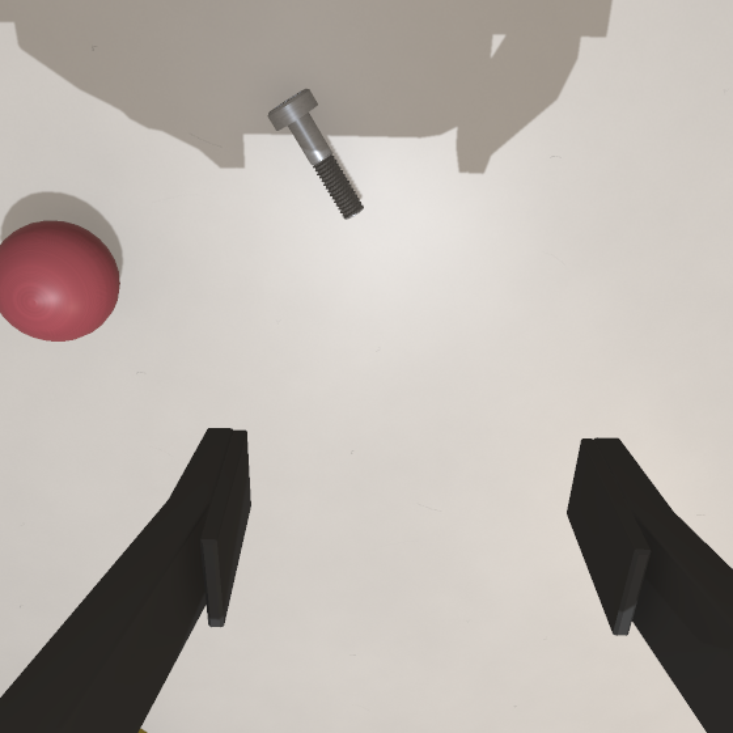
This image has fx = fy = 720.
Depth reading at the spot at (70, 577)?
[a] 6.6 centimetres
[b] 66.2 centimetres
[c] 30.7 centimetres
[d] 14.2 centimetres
c
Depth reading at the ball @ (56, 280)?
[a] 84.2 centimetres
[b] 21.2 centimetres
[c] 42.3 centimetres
b
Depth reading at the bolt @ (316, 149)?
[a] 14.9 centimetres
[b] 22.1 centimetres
b
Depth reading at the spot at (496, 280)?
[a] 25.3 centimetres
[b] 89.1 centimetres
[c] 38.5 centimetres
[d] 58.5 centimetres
a
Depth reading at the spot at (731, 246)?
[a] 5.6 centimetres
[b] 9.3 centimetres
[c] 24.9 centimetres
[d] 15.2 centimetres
c
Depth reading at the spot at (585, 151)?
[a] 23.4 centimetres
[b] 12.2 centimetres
a
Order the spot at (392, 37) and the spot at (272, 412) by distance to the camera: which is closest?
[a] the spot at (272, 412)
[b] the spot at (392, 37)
b
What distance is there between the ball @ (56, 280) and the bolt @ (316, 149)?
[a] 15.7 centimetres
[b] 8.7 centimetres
b
